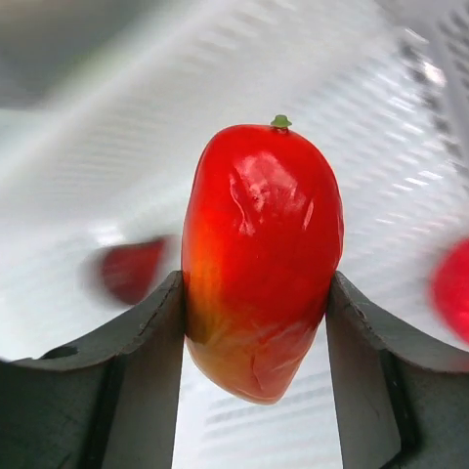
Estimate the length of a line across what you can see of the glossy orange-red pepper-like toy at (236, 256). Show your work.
Actual span ≈ 5.2 cm
Edge pixels: (182, 244), (331, 277)
Span in the image = √((331 - 182)² + (277 - 244)²) = 153 px
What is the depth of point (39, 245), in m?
0.325
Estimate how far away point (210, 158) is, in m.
0.114
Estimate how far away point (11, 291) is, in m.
0.360
